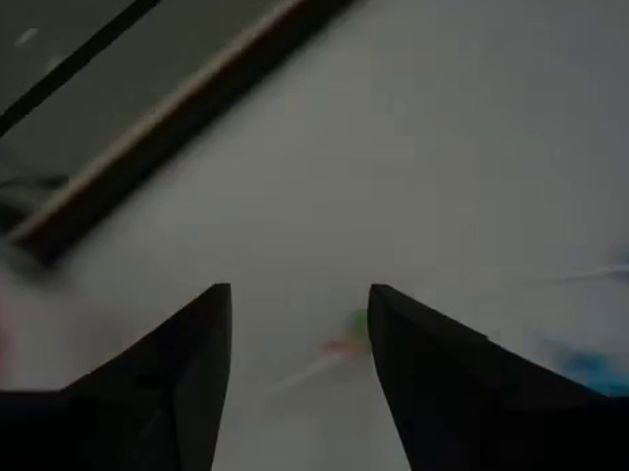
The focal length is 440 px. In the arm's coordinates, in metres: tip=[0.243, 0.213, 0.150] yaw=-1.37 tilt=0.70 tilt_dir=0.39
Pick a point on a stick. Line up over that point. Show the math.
Stick: pixel (351, 338)
Spot straight below the gripper: (327, 352)
Error right in the picture ≈ 0.014 m
Error up in the picture ≈ 0.007 m
Picture right, in the arm's axes = (cos(yaw), sin(yaw)) = (cos(-1.37), sin(-1.37)) = (0.199, -0.980)
Picture up, in the arm's axes = (-sin(yaw), cos(yaw)) = (0.980, 0.199)
Move = error right × picture right + error up × picture up = 0.014 × (0.199, -0.980) + 0.007 × (0.980, 0.199) = (0.010, -0.012) m
Target = tip + move = (0.243, 0.213) + (0.010, -0.012) = (0.253, 0.201) m
Length of the move = √(0.010² + (-0.012)²) = 0.016 m
Lined up already (within 0.02 m)? 0.016 < 0.02, so yes
